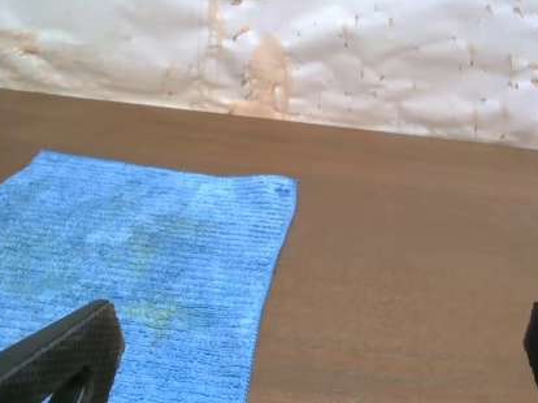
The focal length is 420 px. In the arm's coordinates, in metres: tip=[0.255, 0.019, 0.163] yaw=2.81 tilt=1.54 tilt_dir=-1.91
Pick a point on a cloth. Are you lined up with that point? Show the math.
Cloth: pixel (147, 238)
Where the gripper would land, going straight down: below the picture
Error right in the picture: about -0.144 m
Error up in the picture: about 0.219 m
Picture right, in the arm's axes = (cos(yaw), sin(yaw)) = (cos(2.81), sin(2.81)) = (-0.946, 0.326)
Picture up, in the arm's axes = (-sin(yaw), cos(yaw)) = (-0.326, -0.946)
Move = error right * picture right + error up * picture up = -0.144 * (-0.946, 0.326) + 0.219 * (-0.326, -0.946) = (0.065, -0.254) m
Target = tip + move = (0.255, 0.019) + (0.065, -0.254) = (0.320, -0.235) m
Length of the move = sqrt(0.065^2 + (-0.254)^2) = 0.262 m
Lined up (within 0.02 m)? 0.262 >= 0.02, so no
